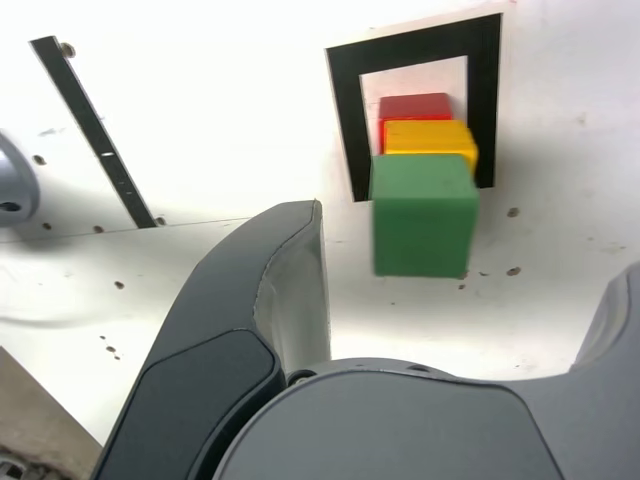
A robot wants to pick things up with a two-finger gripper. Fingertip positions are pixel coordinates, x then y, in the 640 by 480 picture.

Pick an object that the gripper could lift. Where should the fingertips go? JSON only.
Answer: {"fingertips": [[349, 201], [488, 199]]}

